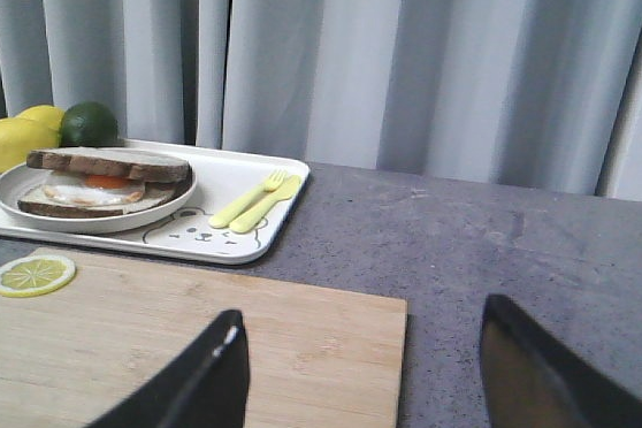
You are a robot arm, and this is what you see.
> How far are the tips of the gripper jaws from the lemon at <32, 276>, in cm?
approx 43.0 cm
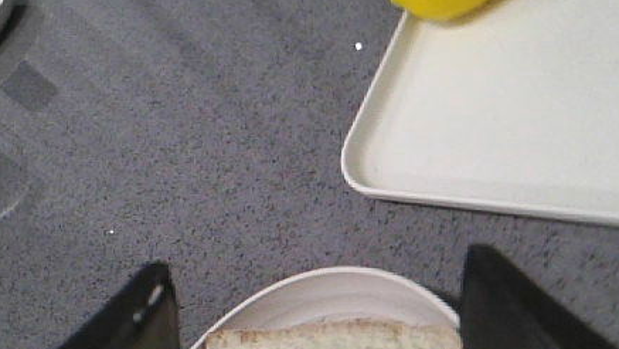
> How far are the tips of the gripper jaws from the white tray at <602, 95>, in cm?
approx 25.9 cm
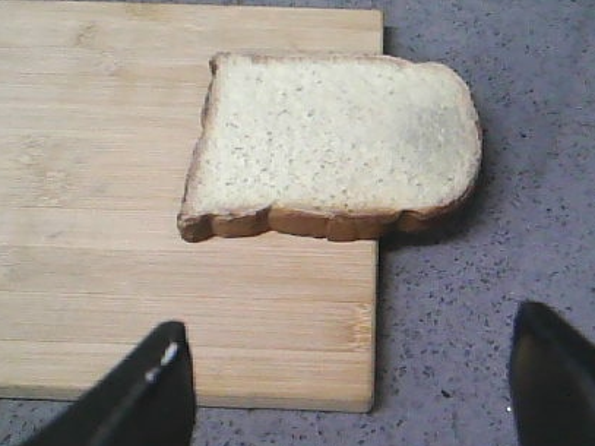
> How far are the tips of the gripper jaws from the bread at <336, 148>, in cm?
approx 23.2 cm
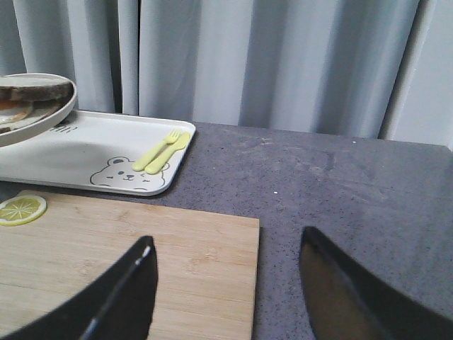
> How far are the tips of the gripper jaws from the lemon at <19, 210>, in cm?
approx 41.2 cm
